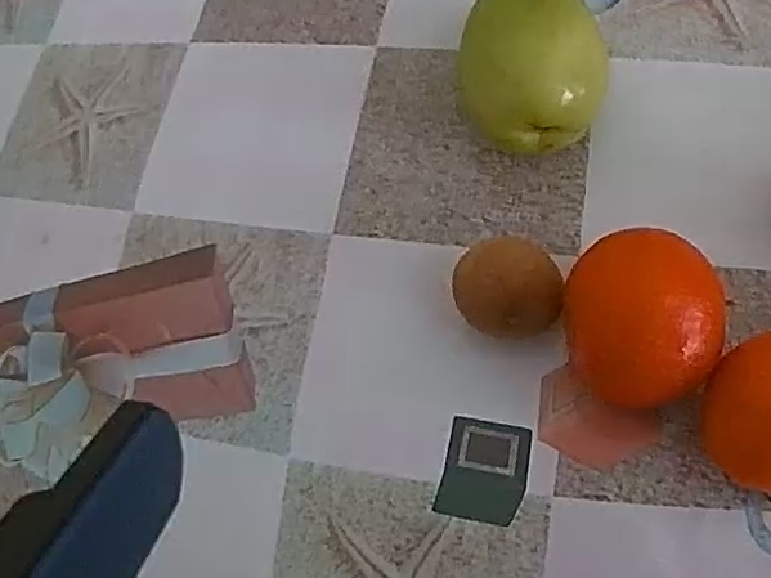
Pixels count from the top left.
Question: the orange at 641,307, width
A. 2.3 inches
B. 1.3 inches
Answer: B

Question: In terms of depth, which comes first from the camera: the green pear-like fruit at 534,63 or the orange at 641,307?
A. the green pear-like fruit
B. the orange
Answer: B

